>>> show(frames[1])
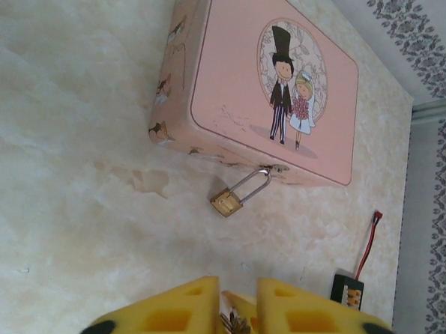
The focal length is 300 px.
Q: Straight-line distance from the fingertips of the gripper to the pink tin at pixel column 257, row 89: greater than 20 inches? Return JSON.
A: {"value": false}
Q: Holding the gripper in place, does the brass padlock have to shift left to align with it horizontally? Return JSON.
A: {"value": false}
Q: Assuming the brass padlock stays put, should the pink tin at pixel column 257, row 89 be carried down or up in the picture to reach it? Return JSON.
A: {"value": "down"}
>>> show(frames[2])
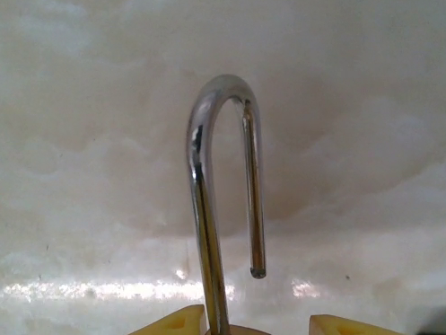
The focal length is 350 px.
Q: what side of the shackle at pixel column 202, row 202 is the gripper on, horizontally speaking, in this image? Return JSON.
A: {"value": "right"}
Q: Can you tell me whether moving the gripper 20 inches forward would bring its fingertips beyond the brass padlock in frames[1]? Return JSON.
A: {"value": true}
